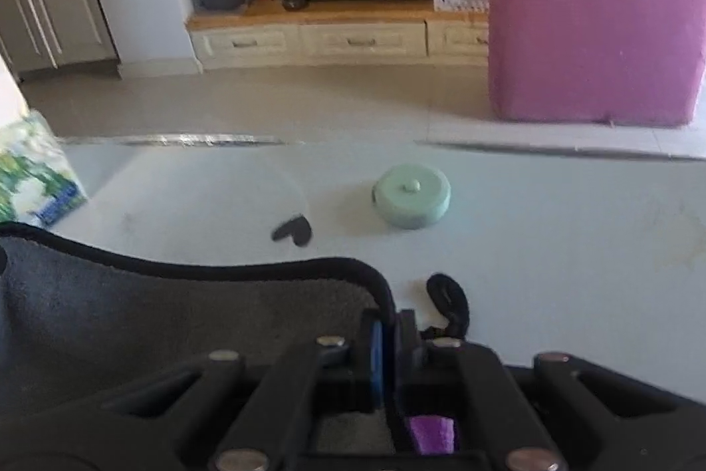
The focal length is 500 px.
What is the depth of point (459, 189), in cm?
34.4
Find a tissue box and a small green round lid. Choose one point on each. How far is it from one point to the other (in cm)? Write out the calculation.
Tissue box: at (16, 176), depth ≈ 30.0 cm
Small green round lid: at (412, 197), depth ≈ 32.7 cm
Gap across the image ≈ 30.1 cm
Depth gap = 32.7 - 30.0 = 2.7 cm
Total distance = sqrt(gap across the image^2 + depth gap^2) = sqrt(30.1^2 + 2.7^2) = 30.2 cm
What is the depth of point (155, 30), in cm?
188.7
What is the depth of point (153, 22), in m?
1.853
